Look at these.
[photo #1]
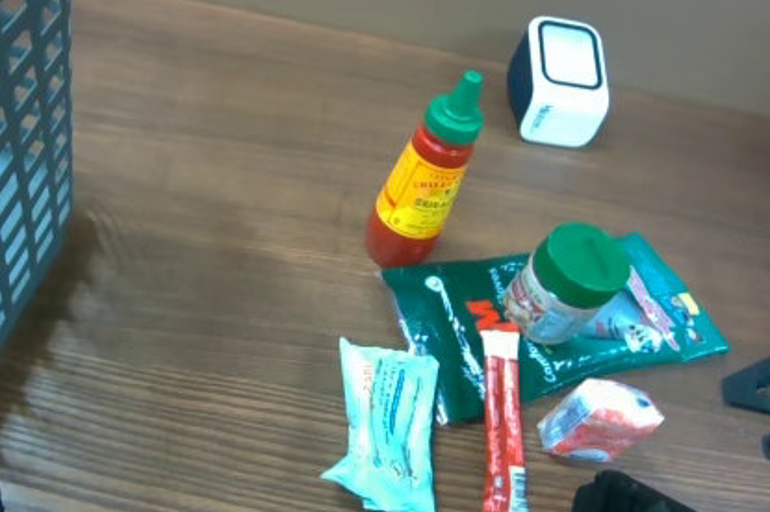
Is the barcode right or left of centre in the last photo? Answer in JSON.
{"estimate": "right"}

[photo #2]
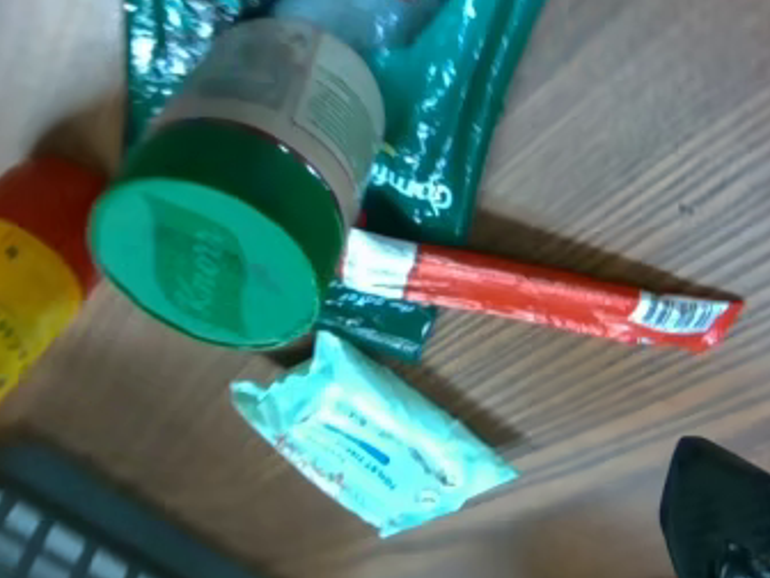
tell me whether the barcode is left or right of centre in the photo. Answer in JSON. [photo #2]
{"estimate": "right"}

